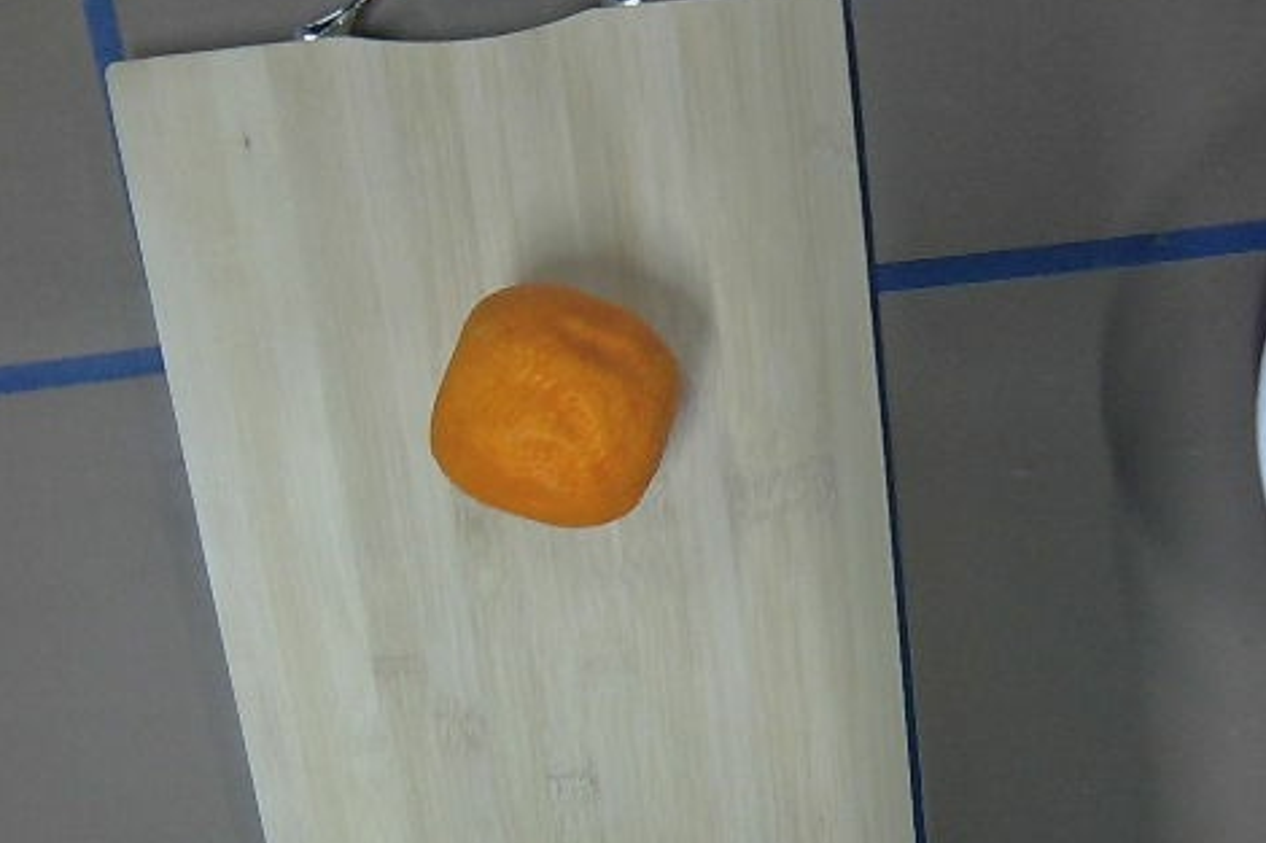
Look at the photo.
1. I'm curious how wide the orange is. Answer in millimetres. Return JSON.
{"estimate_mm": 68}
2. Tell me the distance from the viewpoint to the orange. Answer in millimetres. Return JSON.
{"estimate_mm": 366}
